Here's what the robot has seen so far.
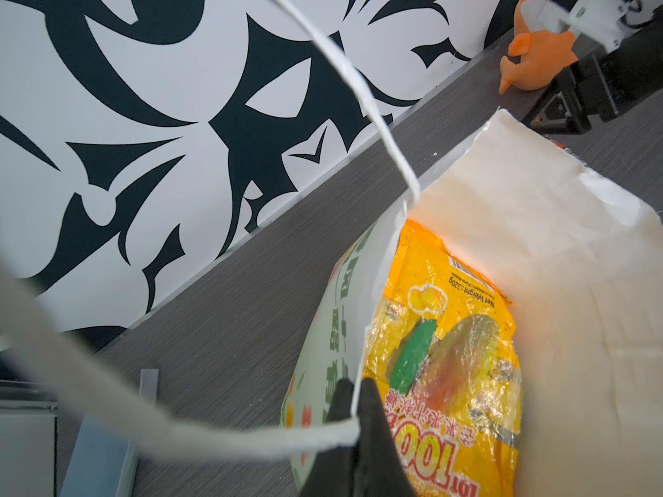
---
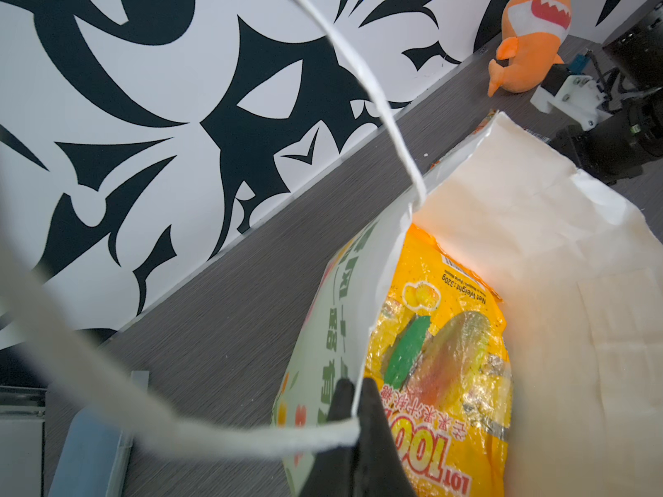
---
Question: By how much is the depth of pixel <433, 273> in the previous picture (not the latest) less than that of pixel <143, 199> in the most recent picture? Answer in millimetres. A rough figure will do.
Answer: 196 millimetres

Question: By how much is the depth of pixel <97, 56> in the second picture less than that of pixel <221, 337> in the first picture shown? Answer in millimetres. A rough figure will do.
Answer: 130 millimetres

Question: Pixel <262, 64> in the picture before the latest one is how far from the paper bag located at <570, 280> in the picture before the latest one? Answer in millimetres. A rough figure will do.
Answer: roughly 425 millimetres

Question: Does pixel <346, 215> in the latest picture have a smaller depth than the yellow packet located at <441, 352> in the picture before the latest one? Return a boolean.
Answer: false

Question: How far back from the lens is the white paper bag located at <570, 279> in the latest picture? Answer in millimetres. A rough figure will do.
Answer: roughly 205 millimetres

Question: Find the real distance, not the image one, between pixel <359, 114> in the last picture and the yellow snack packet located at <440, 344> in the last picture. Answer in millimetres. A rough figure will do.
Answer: roughly 438 millimetres

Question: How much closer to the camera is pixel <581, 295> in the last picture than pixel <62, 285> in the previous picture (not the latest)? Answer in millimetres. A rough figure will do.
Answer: 231 millimetres

